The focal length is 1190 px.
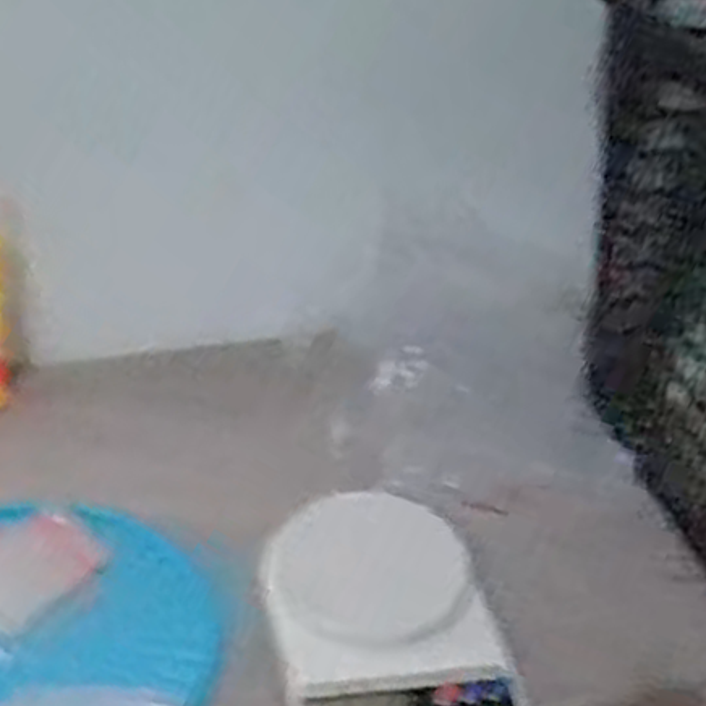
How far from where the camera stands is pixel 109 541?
2.354ft

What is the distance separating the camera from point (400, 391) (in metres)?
0.843

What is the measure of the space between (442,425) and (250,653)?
253 millimetres

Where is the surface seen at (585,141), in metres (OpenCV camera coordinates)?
(0.148, -0.134, 0.777)

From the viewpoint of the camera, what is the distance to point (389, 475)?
845 millimetres

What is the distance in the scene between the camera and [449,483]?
32.57 inches

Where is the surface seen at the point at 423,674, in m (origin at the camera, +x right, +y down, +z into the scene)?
(0.040, 0.181, 0.661)

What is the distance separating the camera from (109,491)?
2.791 feet

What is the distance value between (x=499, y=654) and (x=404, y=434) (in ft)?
0.667

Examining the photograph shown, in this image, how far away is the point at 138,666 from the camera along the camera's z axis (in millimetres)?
651

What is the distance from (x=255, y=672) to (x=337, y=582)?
7.7 centimetres

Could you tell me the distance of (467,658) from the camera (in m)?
0.672

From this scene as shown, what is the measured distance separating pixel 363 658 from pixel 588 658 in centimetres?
14.0

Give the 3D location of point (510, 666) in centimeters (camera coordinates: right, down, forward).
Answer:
(9.1, 18.0, 67.6)

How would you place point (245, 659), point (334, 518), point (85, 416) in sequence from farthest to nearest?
1. point (85, 416)
2. point (334, 518)
3. point (245, 659)

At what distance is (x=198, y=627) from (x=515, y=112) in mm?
362

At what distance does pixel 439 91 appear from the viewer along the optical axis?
724 millimetres

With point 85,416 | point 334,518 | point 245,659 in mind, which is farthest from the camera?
point 85,416

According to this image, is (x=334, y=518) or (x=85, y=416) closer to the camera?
(x=334, y=518)

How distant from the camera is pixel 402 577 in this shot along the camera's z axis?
0.694 m

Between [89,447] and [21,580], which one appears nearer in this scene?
[21,580]

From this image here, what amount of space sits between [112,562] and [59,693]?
0.095m

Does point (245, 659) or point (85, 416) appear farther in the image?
point (85, 416)
